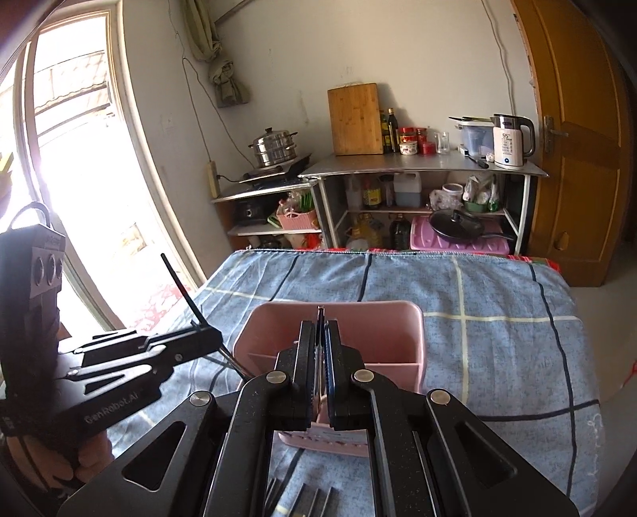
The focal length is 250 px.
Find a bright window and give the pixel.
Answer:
(72, 159)

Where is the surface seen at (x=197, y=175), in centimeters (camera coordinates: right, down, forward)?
(-72.6, -55.5, 129.2)

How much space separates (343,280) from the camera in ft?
1.441

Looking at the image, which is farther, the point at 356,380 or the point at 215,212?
the point at 215,212

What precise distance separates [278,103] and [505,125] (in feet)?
4.449

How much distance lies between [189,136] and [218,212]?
54.8 cm

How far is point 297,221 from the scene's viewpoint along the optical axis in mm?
1304

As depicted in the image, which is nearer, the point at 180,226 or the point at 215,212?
the point at 180,226

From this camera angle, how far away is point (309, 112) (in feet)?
4.399

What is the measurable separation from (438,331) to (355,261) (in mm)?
225

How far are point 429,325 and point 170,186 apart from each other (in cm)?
140.3

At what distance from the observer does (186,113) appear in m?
1.111

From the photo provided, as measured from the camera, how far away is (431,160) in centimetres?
100.4

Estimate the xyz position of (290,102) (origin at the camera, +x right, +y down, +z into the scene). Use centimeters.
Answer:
(-17.7, -107.9, 133.6)

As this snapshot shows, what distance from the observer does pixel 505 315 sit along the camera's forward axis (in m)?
0.280

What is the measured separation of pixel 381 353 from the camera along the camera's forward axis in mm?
210

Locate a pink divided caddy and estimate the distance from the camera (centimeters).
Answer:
[370, 308], 19.7 centimeters

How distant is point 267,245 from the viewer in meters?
1.687

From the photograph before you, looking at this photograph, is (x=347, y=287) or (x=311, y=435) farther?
(x=347, y=287)

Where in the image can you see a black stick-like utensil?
(181, 286)
